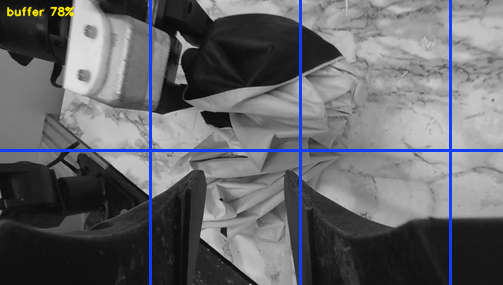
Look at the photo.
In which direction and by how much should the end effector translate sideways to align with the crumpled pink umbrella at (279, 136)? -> Right: 22 millimeters.
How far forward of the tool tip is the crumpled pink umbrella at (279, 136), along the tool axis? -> 32 millimeters.
